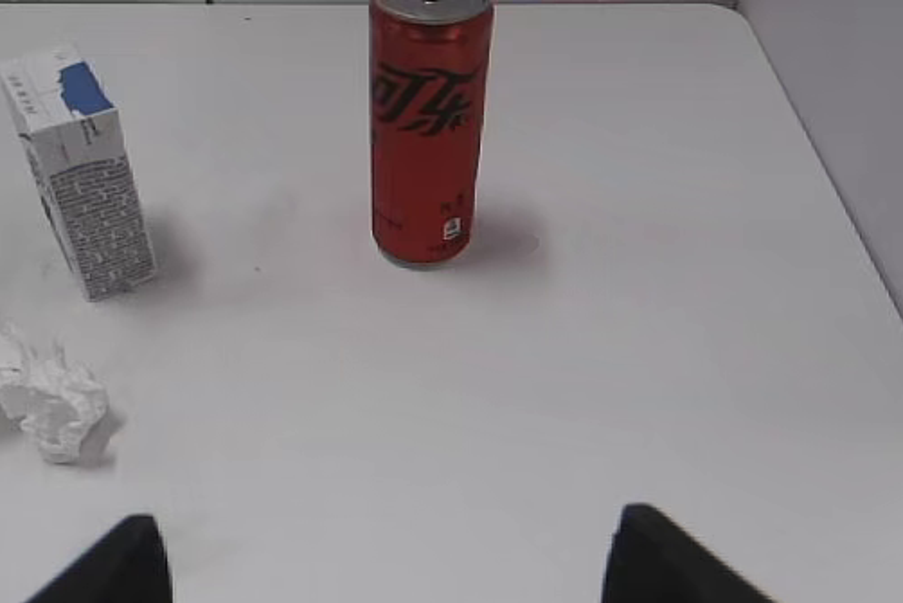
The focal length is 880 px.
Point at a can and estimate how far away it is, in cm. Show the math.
Position in the image: (430, 130)
Edge pixels: (371, 134), (481, 134)
Size in pixels = 481 - 371 = 110 px
Physical size: about 5.3 cm
Depth = focal length * physical size / size in pixels = 880 * 5.3 / 110 = 42.4 cm
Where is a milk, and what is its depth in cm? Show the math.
Position in the image: (80, 170)
Edge pixels: (36, 187), (127, 154)
Size in pixels = sqrt((127 - 36)^2 + (187 - 154)^2) = 97 px
Physical size: about 4.5 cm
Depth = focal length * physical size / size in pixels = 880 * 4.5 / 97 = 40.8 cm
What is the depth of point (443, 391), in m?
0.428
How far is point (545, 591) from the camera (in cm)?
36.4
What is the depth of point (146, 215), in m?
0.501
